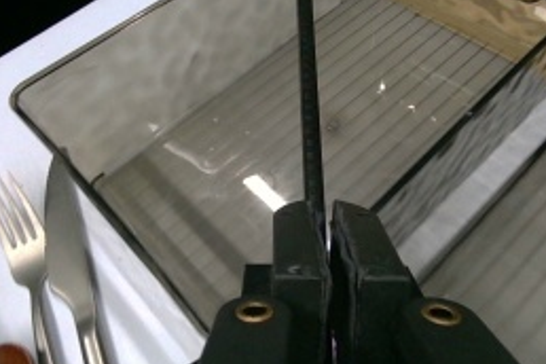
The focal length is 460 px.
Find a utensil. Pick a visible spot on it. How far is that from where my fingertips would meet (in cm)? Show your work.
Where the fingertips would meet: pixel (311, 229), depth: about 11.2 cm
Utensil: pixel (70, 271), depth: about 23.7 cm
Forward = object depth - fingertip depth = 23.7 - 11.2 = 12.5 cm
Right of the fingertips: about -11.4 cm
Down from the fingertips: about 2.9 cm
Total distance = sqrt(forward^2 + right^2 + down^2) = sqrt(12.5^2 + (-11.4)^2 + 2.9^2) = 17.2 cm
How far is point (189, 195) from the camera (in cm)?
25.8
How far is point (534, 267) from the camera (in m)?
0.21
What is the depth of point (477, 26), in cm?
29.4
